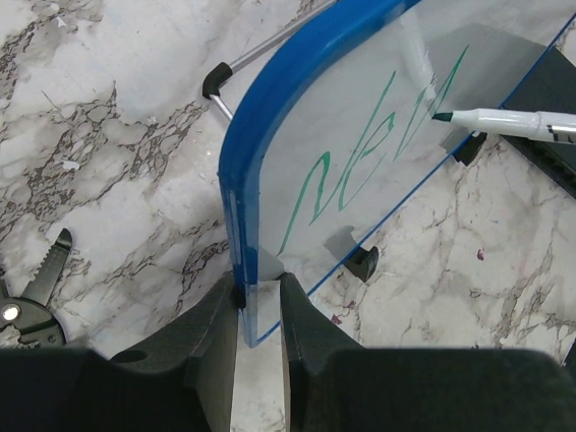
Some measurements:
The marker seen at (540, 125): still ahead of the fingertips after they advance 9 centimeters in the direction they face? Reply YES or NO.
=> NO.
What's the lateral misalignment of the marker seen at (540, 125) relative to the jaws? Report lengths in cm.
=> 10.1 centimeters to the right.
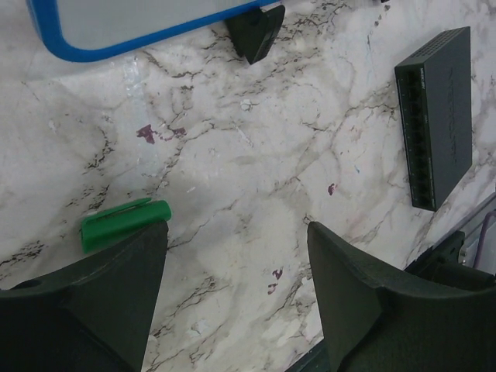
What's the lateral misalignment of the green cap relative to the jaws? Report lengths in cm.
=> 5.7 centimeters to the left.
